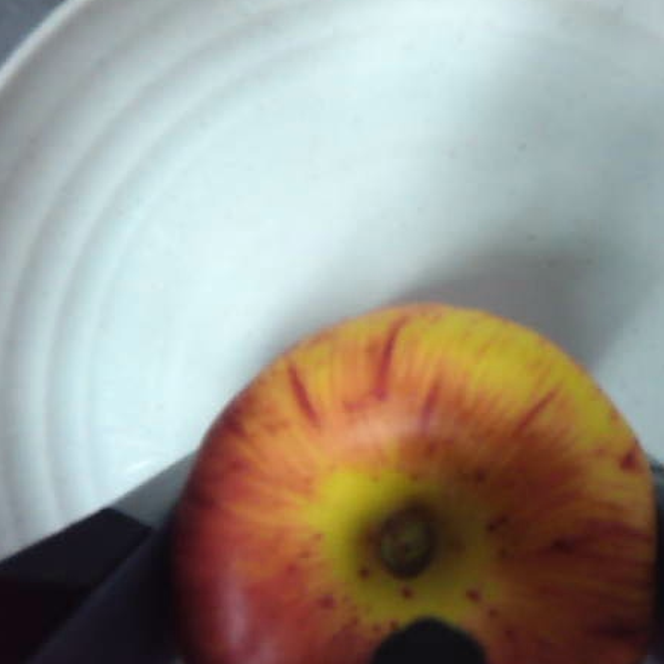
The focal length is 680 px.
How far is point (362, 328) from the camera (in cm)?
10.4
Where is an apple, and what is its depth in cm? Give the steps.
Position in the image: (424, 463)
Edges: (185, 491), (652, 491)
Apparent size = 652 - 185 = 467 px
True size ≈ 6.8 cm
Depth = focal length · true size / apparent size = 680 · 6.8 / 467 = 9.9 cm
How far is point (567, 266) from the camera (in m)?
0.149
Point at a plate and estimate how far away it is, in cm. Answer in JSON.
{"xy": [622, 153], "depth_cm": 14.5}
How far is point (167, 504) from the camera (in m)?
0.106
